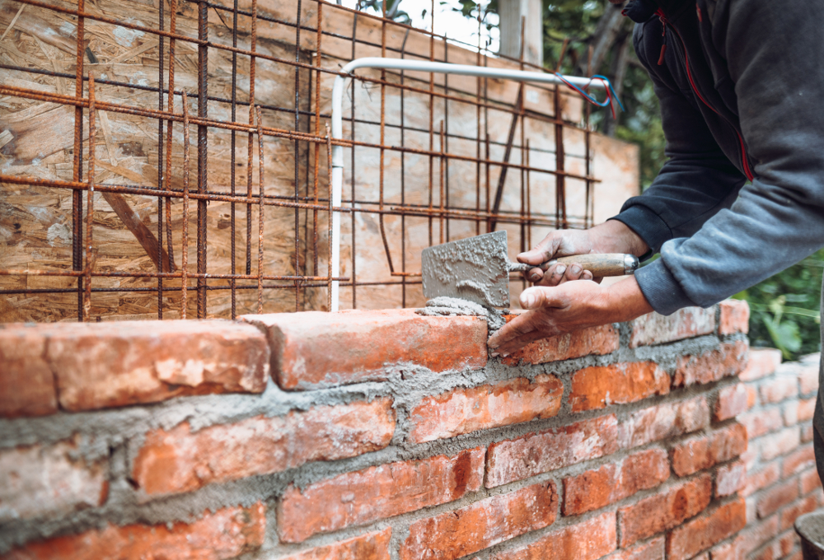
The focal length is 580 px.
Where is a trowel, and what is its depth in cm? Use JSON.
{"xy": [493, 268], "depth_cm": 67.3}
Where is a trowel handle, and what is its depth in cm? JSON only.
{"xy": [592, 264], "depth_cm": 71.6}
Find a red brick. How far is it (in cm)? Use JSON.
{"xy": [260, 445], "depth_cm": 51.5}
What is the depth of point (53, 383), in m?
0.441
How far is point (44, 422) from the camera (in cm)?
44.2
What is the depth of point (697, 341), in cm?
87.1
